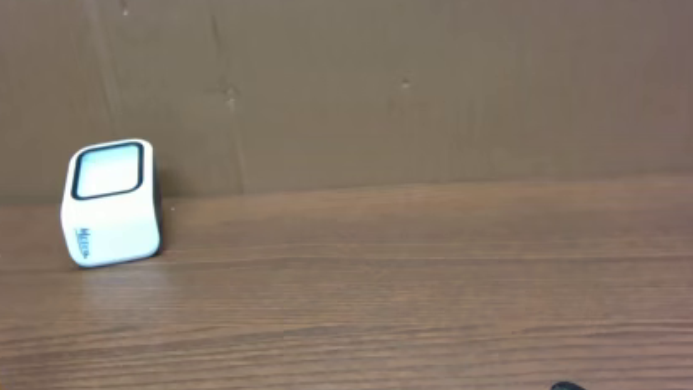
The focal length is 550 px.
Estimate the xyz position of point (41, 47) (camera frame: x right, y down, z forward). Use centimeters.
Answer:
(-35.3, -17.1, 59.3)

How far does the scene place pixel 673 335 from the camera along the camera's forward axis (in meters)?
0.378

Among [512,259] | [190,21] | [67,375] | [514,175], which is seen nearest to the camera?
[67,375]

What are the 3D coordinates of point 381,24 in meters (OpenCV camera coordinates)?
(0.034, -0.172, 0.562)

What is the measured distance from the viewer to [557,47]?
0.562 meters

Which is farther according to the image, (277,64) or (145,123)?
(145,123)

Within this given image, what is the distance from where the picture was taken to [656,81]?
22.46 inches

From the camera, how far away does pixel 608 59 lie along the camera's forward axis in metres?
0.565

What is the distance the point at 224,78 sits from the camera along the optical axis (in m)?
0.595

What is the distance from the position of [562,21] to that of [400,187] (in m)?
0.228

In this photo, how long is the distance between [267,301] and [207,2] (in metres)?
0.325

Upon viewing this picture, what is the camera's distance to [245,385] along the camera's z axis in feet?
1.156

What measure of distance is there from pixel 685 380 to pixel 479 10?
36.3cm

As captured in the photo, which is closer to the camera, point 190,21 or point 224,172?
point 190,21

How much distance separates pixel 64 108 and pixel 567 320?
22.65 inches

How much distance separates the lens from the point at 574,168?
0.614 metres

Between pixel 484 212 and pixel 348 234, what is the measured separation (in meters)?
0.136

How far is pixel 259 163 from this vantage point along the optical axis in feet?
2.086

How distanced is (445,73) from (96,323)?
413 millimetres

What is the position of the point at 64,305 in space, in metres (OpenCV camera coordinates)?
(-0.248, 0.097, 0.450)

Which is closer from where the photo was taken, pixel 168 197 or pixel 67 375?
pixel 67 375

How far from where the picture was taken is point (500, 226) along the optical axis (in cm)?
52.9

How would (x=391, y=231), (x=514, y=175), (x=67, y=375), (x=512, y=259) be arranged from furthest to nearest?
(x=514, y=175)
(x=391, y=231)
(x=512, y=259)
(x=67, y=375)
